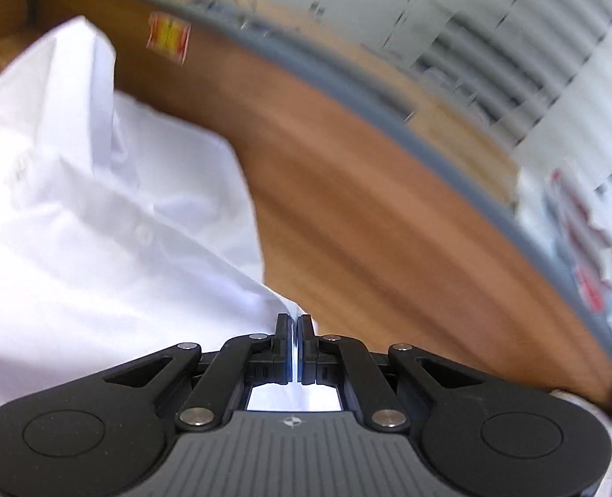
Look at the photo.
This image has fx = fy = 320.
Query: Which is closest to the camera between point 90,483 and point 506,345?
Result: Point 90,483 is nearer the lens.
Query: Say the depth of point 420,333. Give it in m.
Result: Maybe 0.307 meters.
Query: Tell me the distance from the viewpoint to point 406,333. Give it in m.
Result: The depth is 0.309 meters.
Query: How far away does point 442,451 sit from the point where this was shot, in m?
Result: The camera is 0.045 meters from point 442,451.
Query: Camera distance of point 546,347, in m?
Result: Roughly 0.237 meters.
Query: Camera distance of point 536,350, in m?
Result: It's 0.244 meters away.
Query: How far would I have to move to get from point 546,347 to point 90,483 in a straight line, in m?
Result: Close to 0.332 meters.
